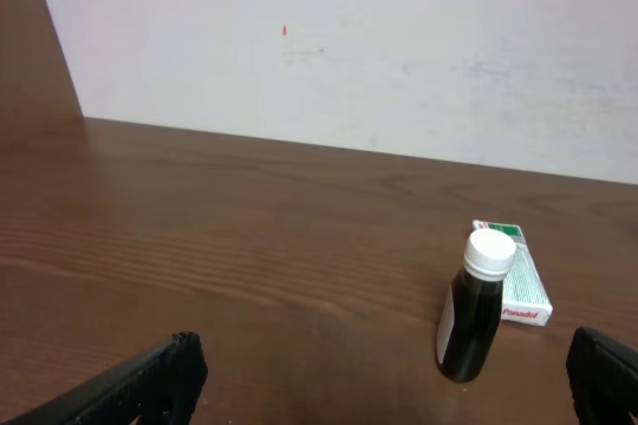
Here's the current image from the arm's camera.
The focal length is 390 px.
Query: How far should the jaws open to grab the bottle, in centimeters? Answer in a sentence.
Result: A grasp on the bottle requires a jaw opening of about 3.6 centimeters.
